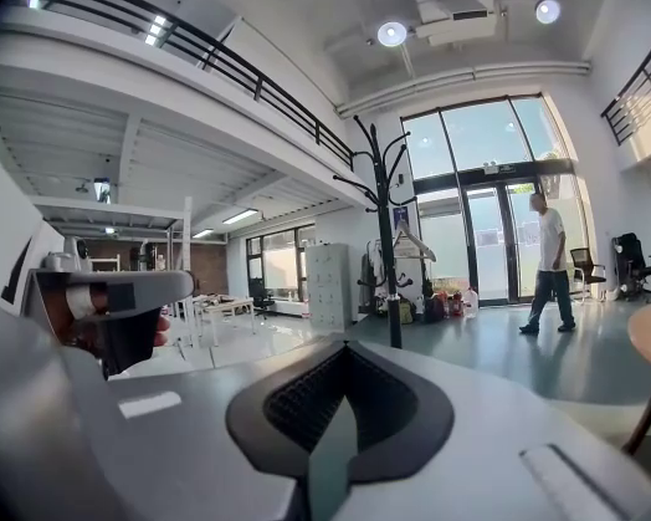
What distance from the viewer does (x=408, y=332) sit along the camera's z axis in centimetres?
249.4

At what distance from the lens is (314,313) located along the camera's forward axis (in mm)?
3947

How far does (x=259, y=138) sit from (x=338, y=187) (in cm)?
155.8

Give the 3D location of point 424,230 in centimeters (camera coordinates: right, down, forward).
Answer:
(191.6, -57.6, 331.5)

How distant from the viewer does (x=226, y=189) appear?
10.076ft

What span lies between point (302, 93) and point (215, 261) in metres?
5.389

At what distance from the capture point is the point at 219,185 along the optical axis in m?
2.901

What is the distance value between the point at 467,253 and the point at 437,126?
9.094 feet

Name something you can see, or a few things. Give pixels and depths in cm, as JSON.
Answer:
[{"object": "rack", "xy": [388, 236], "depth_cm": 69.0}]

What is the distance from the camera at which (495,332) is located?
182.7 cm

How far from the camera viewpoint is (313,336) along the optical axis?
3.334m

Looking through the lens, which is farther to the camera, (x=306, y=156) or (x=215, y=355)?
(x=215, y=355)

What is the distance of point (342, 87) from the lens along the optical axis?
3.433 m

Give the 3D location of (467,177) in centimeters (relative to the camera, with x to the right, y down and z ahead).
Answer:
(267.2, -158.5, 276.5)

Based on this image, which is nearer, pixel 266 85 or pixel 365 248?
pixel 266 85

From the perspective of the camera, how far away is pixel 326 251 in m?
3.825

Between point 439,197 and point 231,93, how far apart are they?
3619mm

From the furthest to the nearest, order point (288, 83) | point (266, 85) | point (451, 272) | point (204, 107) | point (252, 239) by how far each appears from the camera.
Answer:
point (252, 239), point (451, 272), point (288, 83), point (266, 85), point (204, 107)
